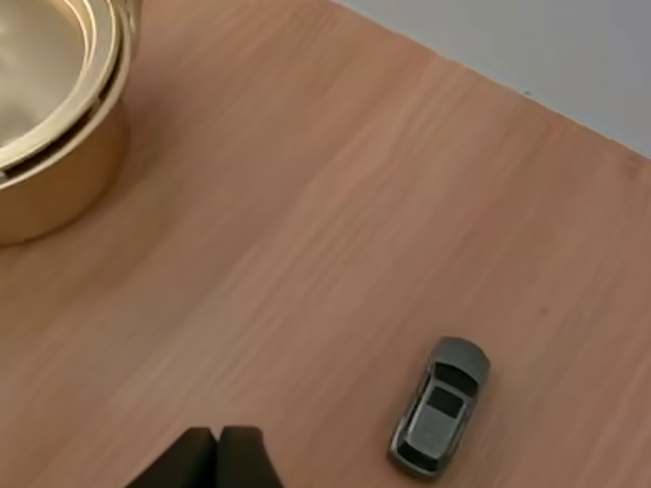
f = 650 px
Which way must the car move to be centred horizontally in the photo, right or left?
A: right
B: left
=> B
Does the car have a width smaller than 5 centimeters?
A: Yes
B: No
=> A
